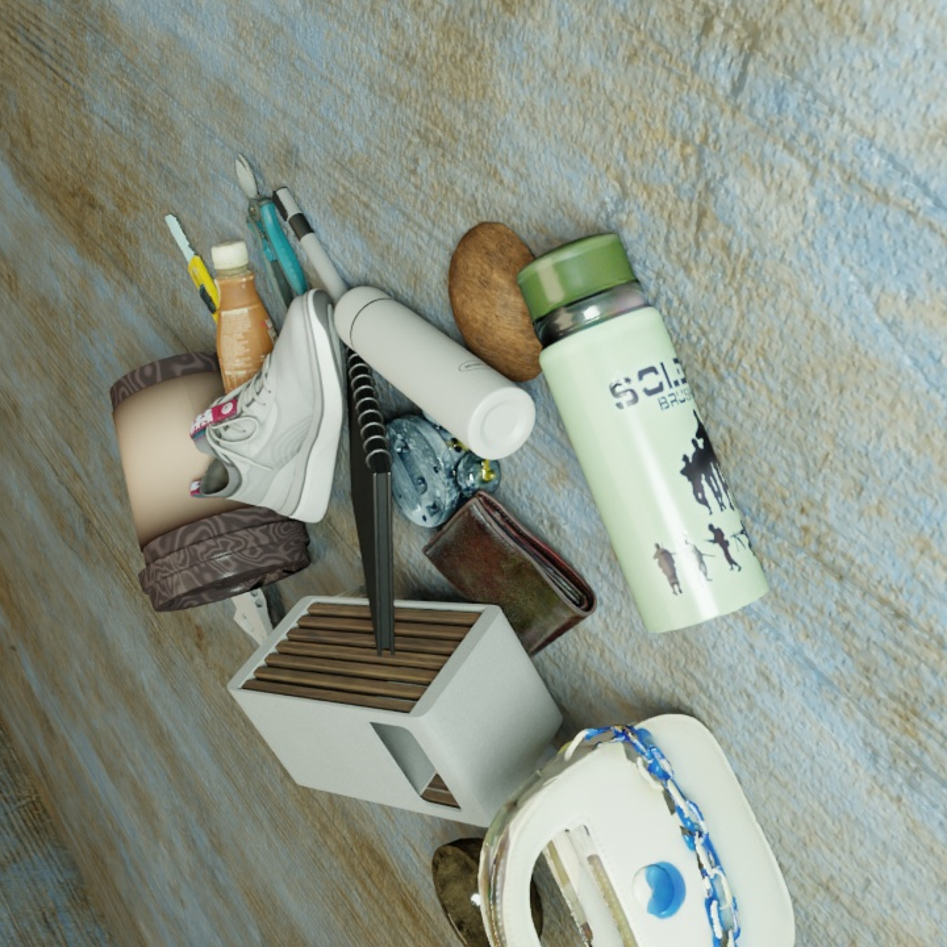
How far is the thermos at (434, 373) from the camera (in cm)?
87.9
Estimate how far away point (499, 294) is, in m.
0.82
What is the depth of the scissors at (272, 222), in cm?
108.2
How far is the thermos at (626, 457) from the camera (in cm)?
71.5
